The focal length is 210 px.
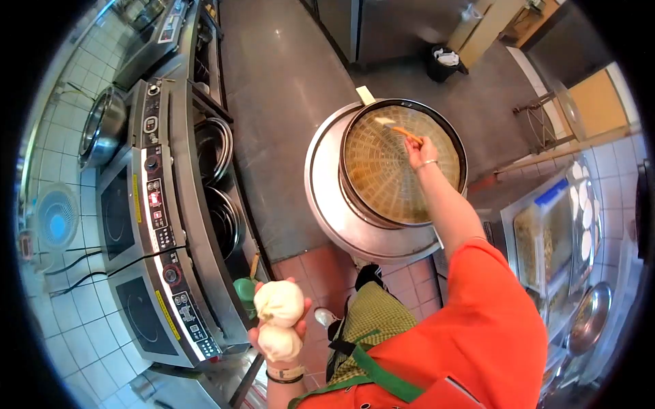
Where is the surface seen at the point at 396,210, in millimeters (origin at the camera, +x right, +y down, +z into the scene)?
(185, -2, 604)

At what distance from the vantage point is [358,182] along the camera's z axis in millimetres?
615

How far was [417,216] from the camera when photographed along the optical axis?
23.59 inches

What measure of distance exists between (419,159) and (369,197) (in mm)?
201

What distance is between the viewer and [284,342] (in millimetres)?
226

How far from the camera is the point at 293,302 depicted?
235 millimetres

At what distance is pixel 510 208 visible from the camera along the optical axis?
1.320ft

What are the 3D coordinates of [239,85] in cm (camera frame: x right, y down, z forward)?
(-70.7, -94.1, 124.4)

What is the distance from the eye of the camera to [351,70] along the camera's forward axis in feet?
4.079

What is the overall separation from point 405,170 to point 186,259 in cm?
79.2

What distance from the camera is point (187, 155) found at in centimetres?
63.3

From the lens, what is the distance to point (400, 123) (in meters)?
0.624

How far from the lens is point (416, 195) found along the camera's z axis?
0.609 metres

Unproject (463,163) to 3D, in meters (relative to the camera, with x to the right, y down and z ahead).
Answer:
(0.428, -0.157, 0.582)

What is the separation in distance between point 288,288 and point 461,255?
0.810 feet
